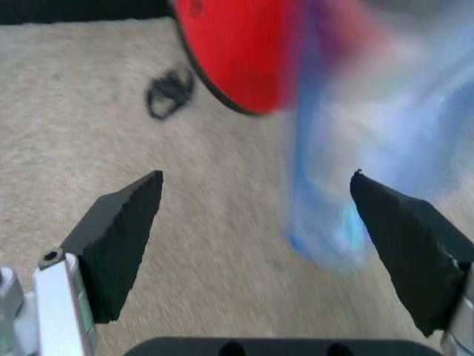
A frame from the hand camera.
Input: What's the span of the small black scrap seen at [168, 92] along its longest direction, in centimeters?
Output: 9.3
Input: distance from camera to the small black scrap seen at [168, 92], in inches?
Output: 16.3
